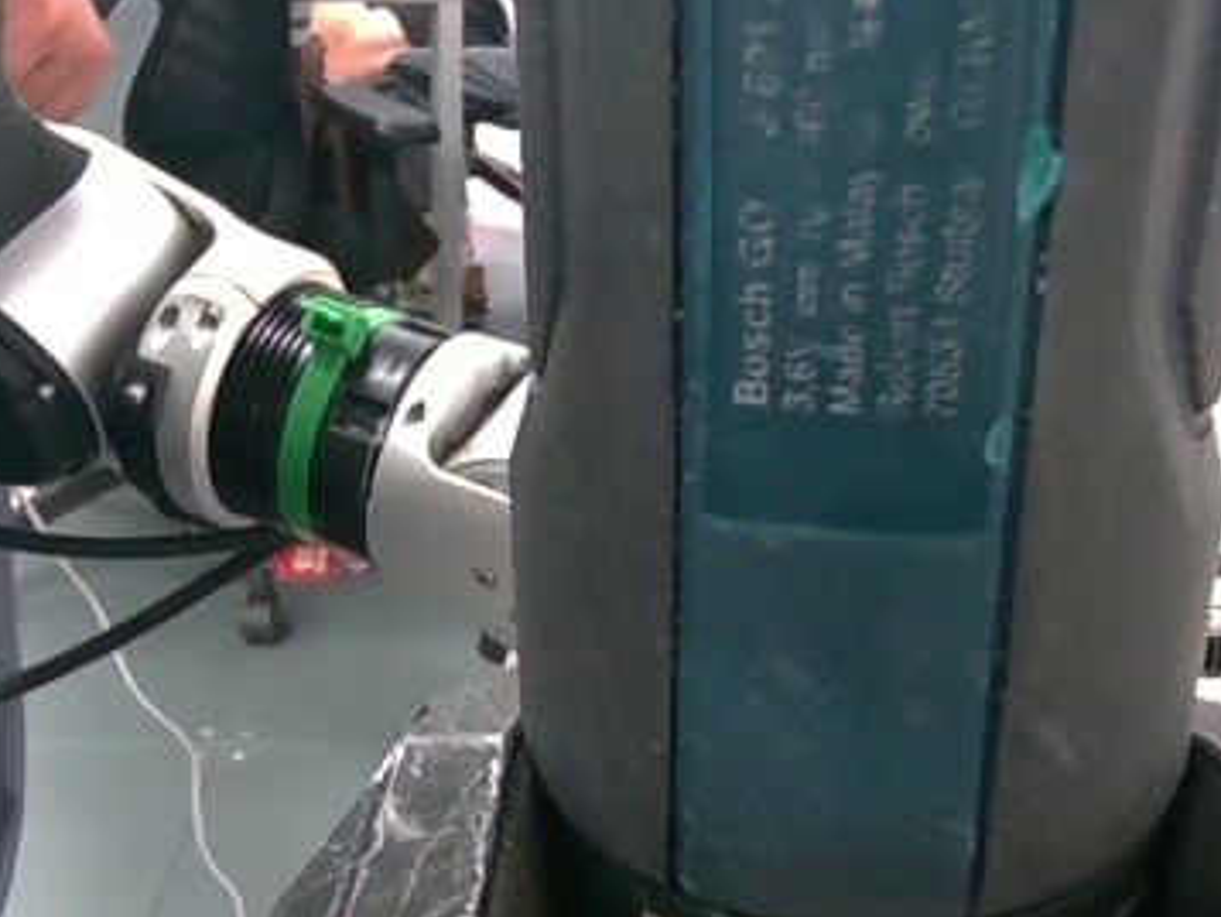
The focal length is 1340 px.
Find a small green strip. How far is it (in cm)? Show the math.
Location: (340, 326)
Endpoints: (277, 496), (355, 306)
Span in the image = sqrt((355 - 277)^2 + (496 - 306)^2) = 205 px
True span: about 4.3 cm
Distance from the camera = focal length * true span / span in the image = 1340 * 4.3 / 205 = 28.1 cm
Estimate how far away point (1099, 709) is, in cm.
6.5
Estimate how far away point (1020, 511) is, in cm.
6.1
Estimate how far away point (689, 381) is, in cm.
6.1
